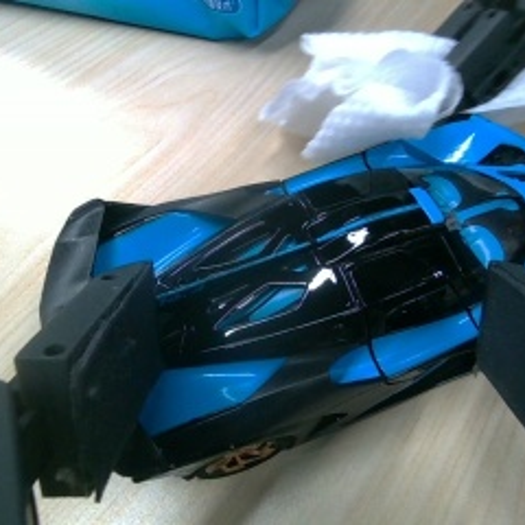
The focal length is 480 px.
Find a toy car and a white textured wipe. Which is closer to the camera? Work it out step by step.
Toy car: at (320, 267), depth: about 10.1 cm
White textured wipe: at (377, 88), depth: about 13.2 cm
Comparison: 10.1 < 13.2
Closer: toy car
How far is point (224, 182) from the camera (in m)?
0.161
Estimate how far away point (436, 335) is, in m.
0.087
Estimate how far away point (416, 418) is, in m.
0.115
